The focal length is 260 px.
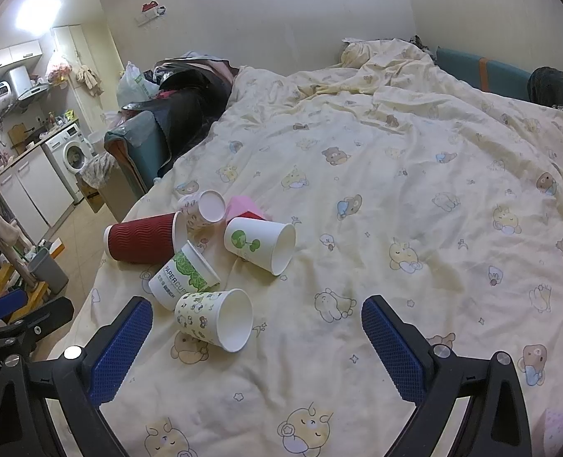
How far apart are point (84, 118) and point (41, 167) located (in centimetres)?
86.6

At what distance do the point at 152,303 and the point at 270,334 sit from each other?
0.186 m

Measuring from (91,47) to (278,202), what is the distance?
3699 mm

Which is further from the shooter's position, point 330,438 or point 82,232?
point 82,232

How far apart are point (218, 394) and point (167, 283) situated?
6.07 inches

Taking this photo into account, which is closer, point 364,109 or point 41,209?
point 364,109

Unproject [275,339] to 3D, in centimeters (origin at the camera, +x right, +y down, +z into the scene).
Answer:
(-0.5, 12.6, 26.9)

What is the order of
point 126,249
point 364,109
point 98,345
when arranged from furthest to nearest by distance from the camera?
point 364,109, point 126,249, point 98,345

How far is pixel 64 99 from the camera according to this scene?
1.883m

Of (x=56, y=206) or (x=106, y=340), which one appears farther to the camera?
(x=56, y=206)

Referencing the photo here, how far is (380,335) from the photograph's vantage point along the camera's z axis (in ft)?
0.307

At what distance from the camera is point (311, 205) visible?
1.431 ft

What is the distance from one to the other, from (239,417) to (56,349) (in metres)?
0.327

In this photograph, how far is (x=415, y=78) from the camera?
2.871 ft

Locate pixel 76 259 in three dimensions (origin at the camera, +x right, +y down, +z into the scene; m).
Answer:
(-1.404, 0.223, 1.332)

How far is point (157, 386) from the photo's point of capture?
0.224 meters

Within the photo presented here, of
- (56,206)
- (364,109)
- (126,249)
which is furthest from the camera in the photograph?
(56,206)

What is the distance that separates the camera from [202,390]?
0.734 feet

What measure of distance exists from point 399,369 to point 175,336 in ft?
0.942

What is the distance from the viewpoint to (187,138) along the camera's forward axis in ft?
2.608

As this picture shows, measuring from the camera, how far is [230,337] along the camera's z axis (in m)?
0.265

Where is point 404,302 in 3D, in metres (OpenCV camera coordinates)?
(0.148, 0.087, 0.272)

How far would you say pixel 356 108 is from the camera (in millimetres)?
801
